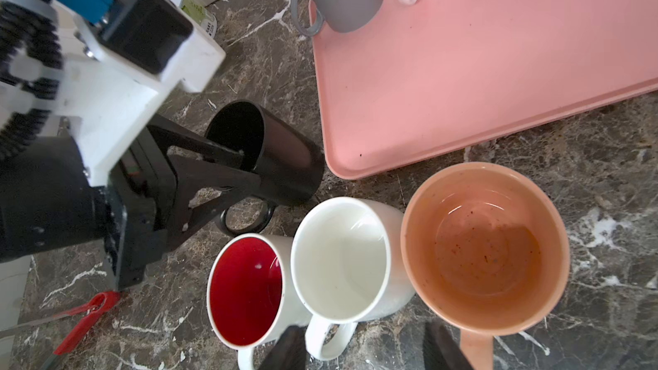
- In this photo, which edge of the orange mug @ <485, 244> faces toward the white mug @ <255, 305>: right or left?
- left
- If this image had been mistakenly mirrored left-to-right, on which side of the orange mug @ <485, 244> would the white mug @ <255, 305> appear, left or right?
- right
